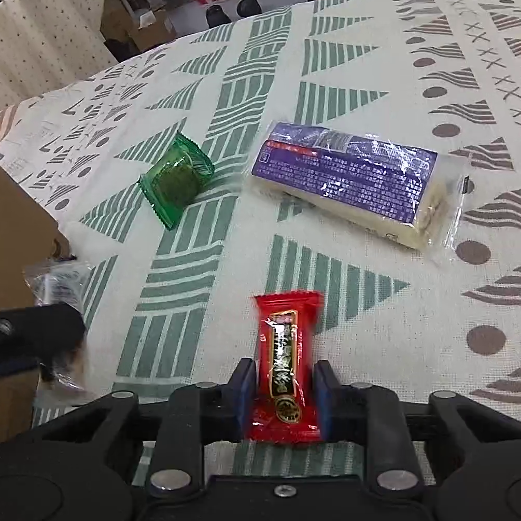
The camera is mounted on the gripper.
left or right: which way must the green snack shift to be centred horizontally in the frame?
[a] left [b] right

b

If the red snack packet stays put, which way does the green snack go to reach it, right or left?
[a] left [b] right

b

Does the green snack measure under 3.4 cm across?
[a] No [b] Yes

a

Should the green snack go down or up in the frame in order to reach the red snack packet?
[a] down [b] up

a

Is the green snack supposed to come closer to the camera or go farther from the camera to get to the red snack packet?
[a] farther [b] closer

b

